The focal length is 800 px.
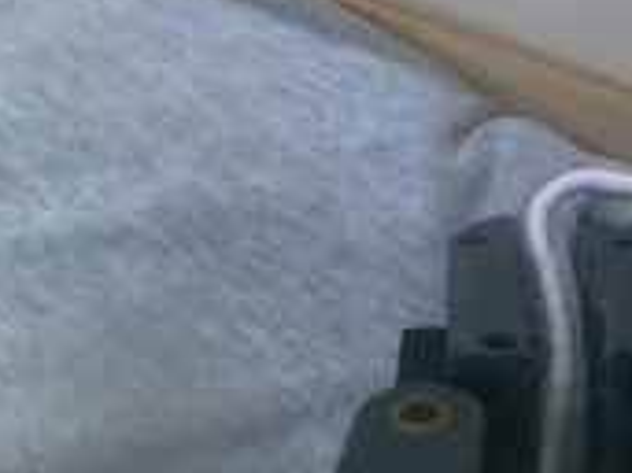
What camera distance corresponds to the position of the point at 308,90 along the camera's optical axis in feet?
0.483

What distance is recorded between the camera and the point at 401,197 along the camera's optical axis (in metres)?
0.128

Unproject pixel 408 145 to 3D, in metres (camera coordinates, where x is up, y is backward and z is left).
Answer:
(0.015, -0.135, -0.016)

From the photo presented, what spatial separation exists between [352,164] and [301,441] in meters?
0.048

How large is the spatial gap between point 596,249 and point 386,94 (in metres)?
0.062

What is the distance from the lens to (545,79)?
15.4 cm

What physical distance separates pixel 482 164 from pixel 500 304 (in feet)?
0.159

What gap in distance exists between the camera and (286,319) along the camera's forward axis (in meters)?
0.116

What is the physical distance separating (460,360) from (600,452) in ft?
0.060

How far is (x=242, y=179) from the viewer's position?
0.133m

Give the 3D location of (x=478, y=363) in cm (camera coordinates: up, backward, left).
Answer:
(-1.2, -7.7, -1.6)

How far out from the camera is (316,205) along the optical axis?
12.9 centimetres

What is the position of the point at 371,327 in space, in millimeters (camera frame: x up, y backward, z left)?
(-13, -113, -8)

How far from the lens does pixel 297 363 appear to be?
0.111 meters

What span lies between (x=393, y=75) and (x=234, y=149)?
33mm

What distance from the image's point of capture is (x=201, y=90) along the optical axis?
0.150m

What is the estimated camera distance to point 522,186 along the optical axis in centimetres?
11.6
